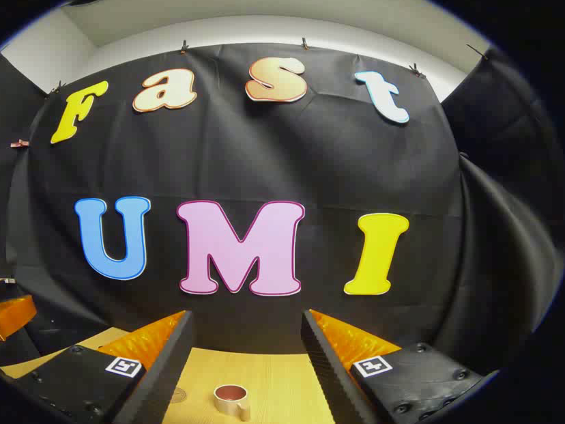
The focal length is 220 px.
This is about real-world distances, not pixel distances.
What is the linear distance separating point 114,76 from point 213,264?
933 mm

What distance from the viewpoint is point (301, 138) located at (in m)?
0.602

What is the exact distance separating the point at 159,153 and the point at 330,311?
2.504ft

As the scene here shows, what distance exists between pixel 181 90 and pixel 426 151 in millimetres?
866

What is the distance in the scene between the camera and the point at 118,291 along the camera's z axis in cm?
56.3

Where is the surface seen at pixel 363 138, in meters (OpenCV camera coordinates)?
(0.256, -0.251, 0.613)

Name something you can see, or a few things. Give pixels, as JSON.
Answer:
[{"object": "coaster", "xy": [178, 394]}, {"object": "desktop", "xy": [280, 386]}, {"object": "pale cup", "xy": [231, 399]}]

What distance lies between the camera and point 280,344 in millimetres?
612

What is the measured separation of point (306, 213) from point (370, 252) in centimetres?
24.2

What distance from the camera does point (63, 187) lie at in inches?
19.52

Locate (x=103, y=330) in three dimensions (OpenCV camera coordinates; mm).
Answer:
(-767, 610, 593)

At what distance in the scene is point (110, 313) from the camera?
56.4cm

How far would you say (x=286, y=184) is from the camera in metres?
0.609

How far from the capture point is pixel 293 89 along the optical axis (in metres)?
0.592

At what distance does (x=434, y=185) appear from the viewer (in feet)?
2.083
